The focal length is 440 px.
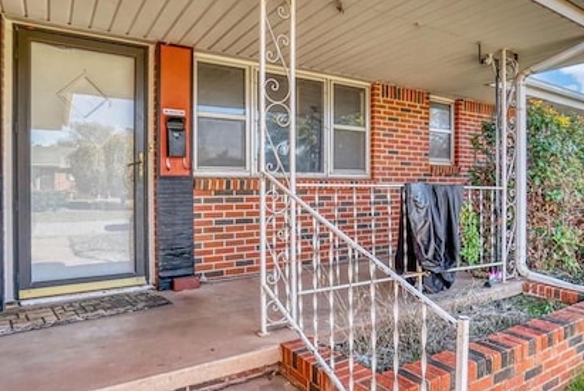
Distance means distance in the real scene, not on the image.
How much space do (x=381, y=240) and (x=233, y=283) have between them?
6.56 ft

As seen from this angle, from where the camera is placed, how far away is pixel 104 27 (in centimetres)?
380

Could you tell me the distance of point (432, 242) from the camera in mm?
3443

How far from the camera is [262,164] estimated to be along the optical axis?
2.94 metres

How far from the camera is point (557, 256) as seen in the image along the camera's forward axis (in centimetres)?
444

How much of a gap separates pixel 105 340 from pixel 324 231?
9.28ft

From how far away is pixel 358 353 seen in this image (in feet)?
8.63

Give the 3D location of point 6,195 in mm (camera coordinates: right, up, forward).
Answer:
(-2164, -2, 3652)

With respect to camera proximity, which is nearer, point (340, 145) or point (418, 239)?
point (418, 239)

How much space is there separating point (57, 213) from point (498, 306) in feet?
12.5

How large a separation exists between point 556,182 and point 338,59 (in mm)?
2621

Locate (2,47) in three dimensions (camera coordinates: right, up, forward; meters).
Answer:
(-2.16, 1.11, 3.60)

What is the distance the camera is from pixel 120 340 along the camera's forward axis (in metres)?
2.83

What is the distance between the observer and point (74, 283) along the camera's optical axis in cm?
390

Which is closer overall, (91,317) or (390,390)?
(390,390)

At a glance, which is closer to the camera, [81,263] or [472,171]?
[81,263]

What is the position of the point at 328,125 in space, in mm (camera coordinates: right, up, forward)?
(458, 828, 5263)

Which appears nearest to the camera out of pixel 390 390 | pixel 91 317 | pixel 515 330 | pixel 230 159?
pixel 390 390

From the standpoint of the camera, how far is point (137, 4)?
3.31 metres

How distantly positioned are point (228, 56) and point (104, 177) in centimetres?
165

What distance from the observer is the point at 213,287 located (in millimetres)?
4137

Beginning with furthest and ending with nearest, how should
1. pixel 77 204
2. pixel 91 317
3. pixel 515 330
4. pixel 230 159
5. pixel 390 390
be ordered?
1. pixel 230 159
2. pixel 77 204
3. pixel 91 317
4. pixel 515 330
5. pixel 390 390

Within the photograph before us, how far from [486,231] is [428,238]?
138cm
